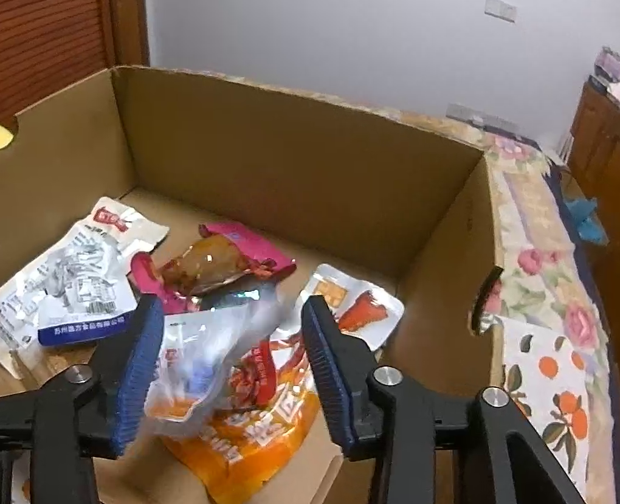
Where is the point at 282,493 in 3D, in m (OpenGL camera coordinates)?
(-0.007, -0.130, -0.171)

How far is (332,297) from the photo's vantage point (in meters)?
0.256

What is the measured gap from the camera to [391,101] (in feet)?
6.058

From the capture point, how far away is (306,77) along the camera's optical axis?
6.088 feet

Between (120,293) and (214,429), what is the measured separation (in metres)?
0.105

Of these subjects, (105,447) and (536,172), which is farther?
(536,172)

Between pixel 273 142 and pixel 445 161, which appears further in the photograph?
pixel 273 142

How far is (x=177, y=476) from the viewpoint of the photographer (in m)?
0.166

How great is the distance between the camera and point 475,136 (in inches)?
44.69

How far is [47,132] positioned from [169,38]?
206.6 cm

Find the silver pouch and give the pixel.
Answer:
(217, 351)

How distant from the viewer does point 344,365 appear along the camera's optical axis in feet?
0.296

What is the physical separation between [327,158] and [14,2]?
91.7 centimetres

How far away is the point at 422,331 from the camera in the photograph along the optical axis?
191mm

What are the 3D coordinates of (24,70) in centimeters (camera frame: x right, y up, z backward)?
(-70.5, 45.0, -65.6)

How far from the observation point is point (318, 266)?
0.957ft

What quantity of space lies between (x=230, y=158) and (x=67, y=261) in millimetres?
145

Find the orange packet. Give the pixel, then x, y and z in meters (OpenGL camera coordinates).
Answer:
[241,441], at (-0.031, -0.099, -0.175)

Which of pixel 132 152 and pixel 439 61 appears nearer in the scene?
pixel 132 152
